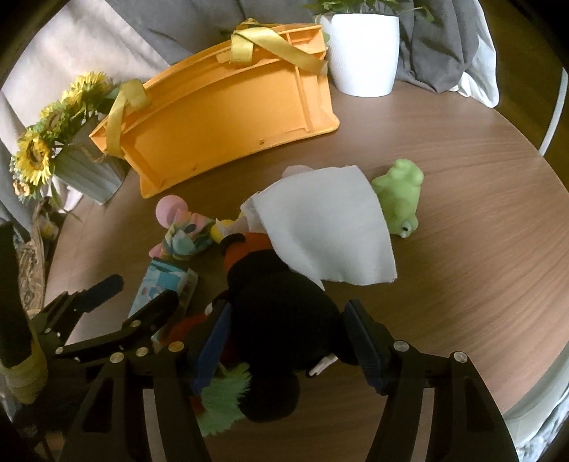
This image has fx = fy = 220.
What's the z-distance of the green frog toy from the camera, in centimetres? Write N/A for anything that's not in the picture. 13.8
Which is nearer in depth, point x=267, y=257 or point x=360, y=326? point x=360, y=326
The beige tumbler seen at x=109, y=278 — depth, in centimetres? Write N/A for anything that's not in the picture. N/A
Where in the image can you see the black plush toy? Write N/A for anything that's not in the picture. x=284, y=319
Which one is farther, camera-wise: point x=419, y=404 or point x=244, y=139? point x=244, y=139
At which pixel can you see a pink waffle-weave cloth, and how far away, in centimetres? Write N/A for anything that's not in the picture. N/A
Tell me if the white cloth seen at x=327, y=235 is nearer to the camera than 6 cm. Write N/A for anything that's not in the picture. No.
